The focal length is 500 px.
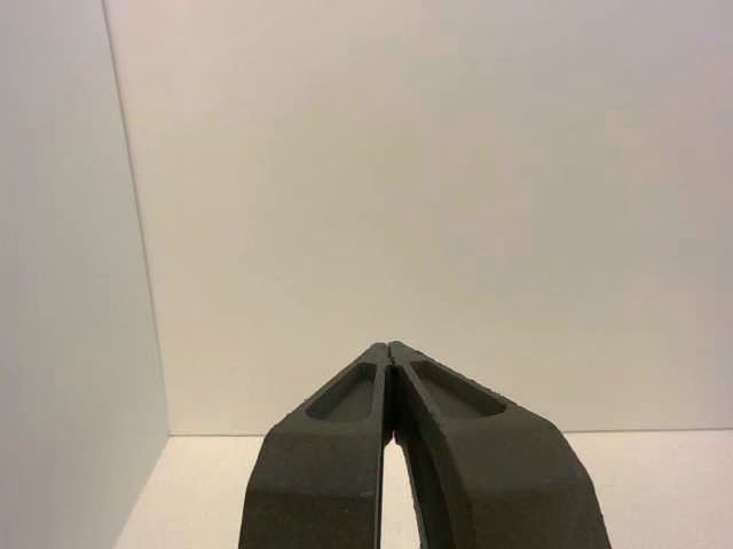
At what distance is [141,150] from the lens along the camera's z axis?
541mm

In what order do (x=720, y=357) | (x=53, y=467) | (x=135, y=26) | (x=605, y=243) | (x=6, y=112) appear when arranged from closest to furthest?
(x=6, y=112) → (x=53, y=467) → (x=135, y=26) → (x=605, y=243) → (x=720, y=357)

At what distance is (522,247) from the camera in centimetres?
58.6

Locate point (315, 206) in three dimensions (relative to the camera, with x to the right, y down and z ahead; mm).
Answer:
(-58, -78, 565)

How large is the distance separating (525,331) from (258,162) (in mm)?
383

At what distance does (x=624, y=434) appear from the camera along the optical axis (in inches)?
27.03

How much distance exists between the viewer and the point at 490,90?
20.53 inches

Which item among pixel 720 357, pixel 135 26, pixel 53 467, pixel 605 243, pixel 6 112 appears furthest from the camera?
pixel 720 357

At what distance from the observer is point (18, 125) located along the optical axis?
381 millimetres

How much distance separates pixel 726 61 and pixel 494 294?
33.9 cm

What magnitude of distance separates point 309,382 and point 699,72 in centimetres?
56.5

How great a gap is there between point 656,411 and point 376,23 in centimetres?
61.0

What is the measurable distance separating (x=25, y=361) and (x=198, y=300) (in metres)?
0.227

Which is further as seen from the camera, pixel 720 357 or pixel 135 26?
pixel 720 357

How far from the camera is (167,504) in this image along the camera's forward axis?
0.580m

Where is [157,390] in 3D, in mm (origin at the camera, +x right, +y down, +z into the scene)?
(-271, 151, 634)

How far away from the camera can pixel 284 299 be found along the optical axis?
60.7cm

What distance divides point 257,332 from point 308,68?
319 millimetres

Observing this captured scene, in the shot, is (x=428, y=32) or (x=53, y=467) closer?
(x=53, y=467)

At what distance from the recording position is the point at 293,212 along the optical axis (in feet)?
1.861

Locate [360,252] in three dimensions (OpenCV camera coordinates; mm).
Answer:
(-8, -26, 585)

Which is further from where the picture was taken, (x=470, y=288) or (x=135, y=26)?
(x=470, y=288)

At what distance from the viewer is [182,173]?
21.67 inches
